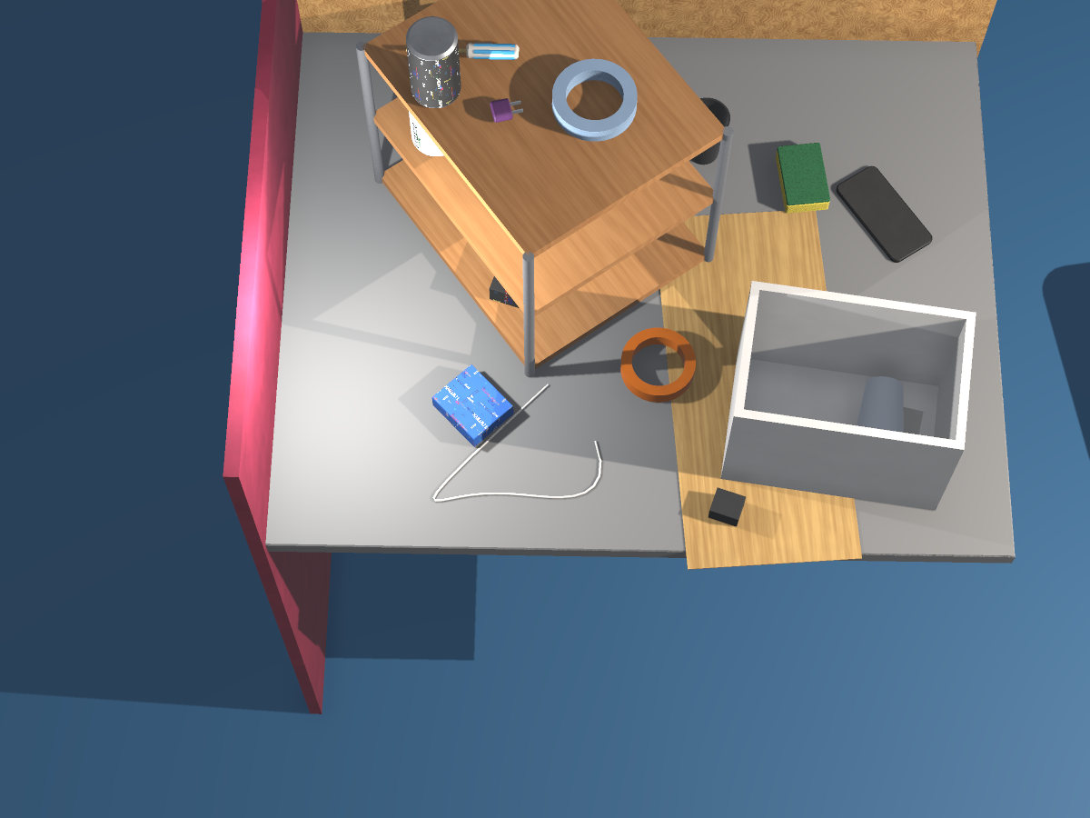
> Please estimate how far the block near (727,506) lies from the sponge near (802,177).
roughly 0.5 m
> What distance is there between point (454,148) and point (926,370)?
approx 0.7 m
> What distance separates the sponge near (802,177) from the camera?
Roughly 3.1 m from the viewpoint.
> Camera-to-point (147,217) range?
That's 4.1 m.
> what is distance of the block near (727,506) to the camera
That's 2.9 m.
